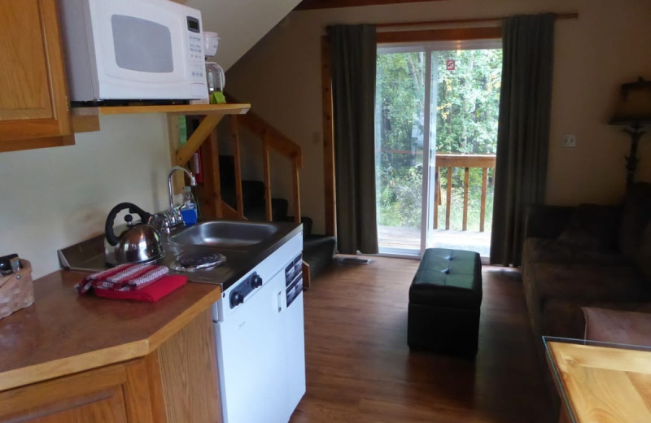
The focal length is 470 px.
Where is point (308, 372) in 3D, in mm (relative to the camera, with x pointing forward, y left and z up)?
(2682, 95, -914)

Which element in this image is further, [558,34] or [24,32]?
[558,34]

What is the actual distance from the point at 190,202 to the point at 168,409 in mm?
1195

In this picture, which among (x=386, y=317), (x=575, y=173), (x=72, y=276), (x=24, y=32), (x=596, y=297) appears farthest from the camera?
(x=575, y=173)

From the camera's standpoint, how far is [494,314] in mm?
3359

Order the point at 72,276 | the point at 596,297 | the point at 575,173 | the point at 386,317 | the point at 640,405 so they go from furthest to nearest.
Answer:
the point at 575,173 → the point at 386,317 → the point at 596,297 → the point at 72,276 → the point at 640,405

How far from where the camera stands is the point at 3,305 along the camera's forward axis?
1355mm

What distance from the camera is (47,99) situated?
1348 millimetres

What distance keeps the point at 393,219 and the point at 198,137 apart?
98.8 inches

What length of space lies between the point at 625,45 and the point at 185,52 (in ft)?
11.5

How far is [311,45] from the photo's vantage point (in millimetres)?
4344

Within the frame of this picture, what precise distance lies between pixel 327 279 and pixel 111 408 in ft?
9.47

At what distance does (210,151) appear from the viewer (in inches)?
130

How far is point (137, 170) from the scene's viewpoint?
224 cm

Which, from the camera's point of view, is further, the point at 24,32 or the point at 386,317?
the point at 386,317

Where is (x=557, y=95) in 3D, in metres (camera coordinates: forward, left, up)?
(3.85, -1.89, 0.95)

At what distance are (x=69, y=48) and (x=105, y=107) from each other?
0.19 metres

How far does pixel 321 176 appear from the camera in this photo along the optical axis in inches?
180

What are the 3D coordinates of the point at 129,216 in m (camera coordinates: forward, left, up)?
(1.84, 0.76, -0.02)

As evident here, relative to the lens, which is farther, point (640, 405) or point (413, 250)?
point (413, 250)

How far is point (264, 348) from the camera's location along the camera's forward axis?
6.14 feet

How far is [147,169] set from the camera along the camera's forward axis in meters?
2.31

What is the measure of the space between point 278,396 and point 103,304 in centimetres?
93
